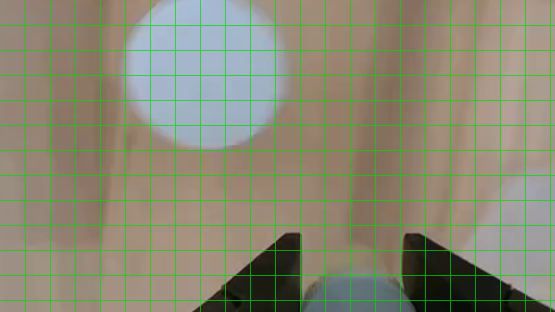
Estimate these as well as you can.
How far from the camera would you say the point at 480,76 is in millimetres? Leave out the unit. 210
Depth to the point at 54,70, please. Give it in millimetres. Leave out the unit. 188
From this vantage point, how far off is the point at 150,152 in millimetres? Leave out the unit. 197
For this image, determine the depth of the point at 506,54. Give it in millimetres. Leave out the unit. 210
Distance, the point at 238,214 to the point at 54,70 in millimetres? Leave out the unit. 96
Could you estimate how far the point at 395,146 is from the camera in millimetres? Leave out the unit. 210
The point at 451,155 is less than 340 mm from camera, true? Yes
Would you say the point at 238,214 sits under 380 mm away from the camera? Yes
